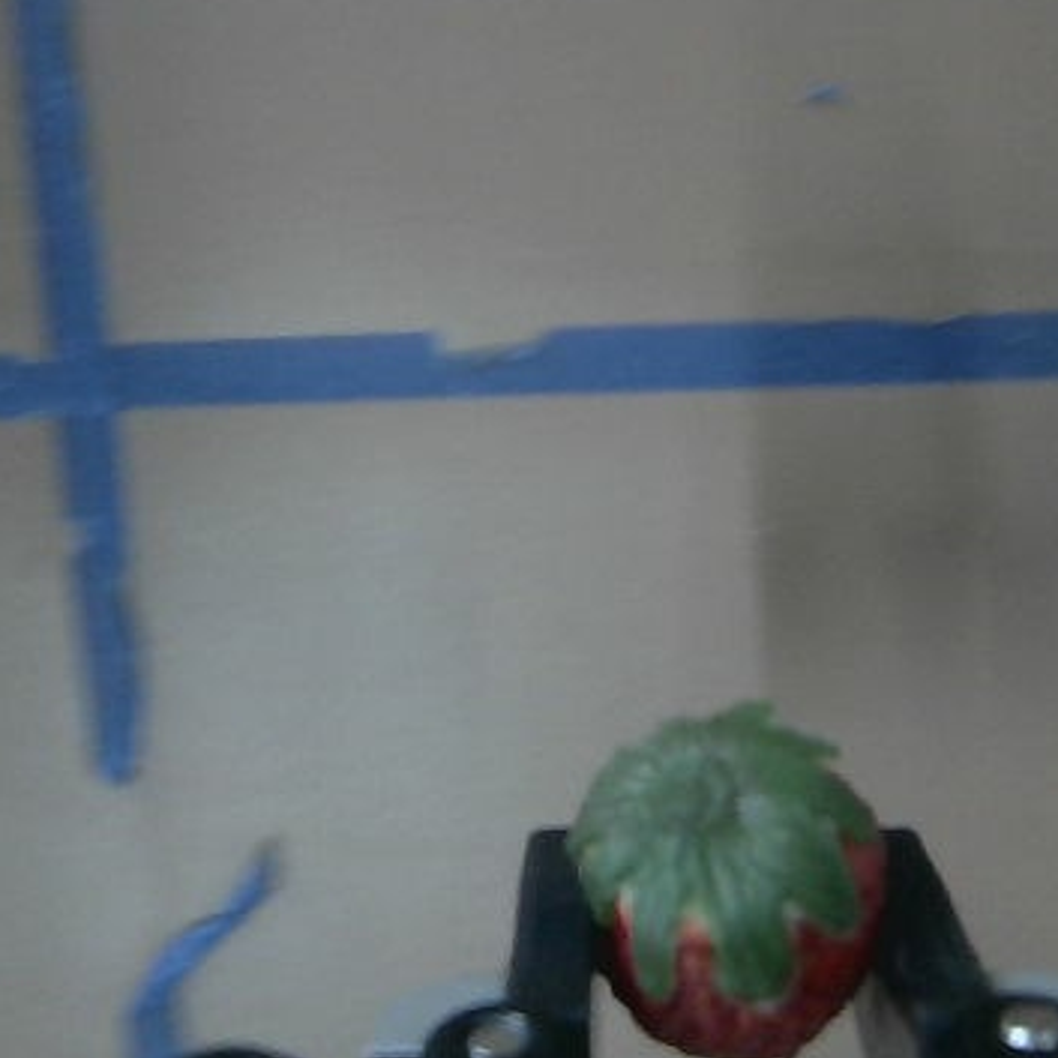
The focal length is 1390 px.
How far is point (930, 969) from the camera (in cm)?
12.6
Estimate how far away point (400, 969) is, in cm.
21.7
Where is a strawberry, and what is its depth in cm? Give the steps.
Location: (729, 882)
Edge pixels: (685, 718), (795, 1057)
Apparent span = sqrt((795 - 685)^2 + (1057 - 718)^2) = 356 px
Actual span ≈ 3.3 cm
Distance from the camera = focal length * actual span / apparent span = 1390 * 3.3 / 356 = 12.9 cm
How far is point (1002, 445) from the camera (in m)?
0.201
